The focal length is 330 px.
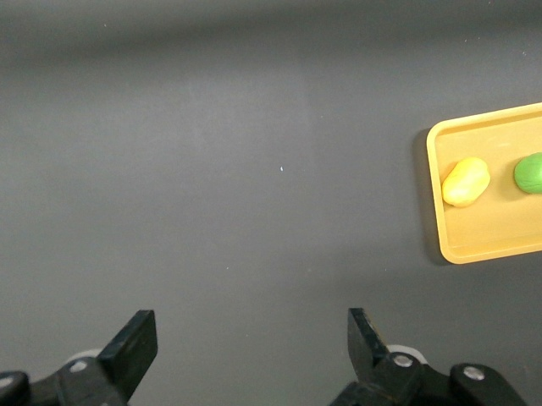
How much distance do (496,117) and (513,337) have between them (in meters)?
0.43

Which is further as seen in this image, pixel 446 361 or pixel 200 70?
pixel 446 361

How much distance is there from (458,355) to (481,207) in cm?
29.9

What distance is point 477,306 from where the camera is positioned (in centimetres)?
63.7

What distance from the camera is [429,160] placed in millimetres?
586

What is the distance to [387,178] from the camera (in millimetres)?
616

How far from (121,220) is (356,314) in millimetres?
599

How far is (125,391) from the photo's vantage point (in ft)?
0.40

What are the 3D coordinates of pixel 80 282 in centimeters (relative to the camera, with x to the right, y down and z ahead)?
(-39.2, 15.3, 65.9)

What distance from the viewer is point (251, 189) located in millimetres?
627

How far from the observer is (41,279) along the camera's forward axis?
66.1cm

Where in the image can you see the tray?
(474,250)

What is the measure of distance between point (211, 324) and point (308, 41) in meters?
0.57

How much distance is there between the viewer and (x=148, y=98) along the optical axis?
2.015 feet

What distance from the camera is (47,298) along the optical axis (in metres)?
0.67

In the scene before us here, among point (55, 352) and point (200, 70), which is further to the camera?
point (55, 352)

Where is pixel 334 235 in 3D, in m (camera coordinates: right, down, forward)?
(0.118, 0.056, 0.632)
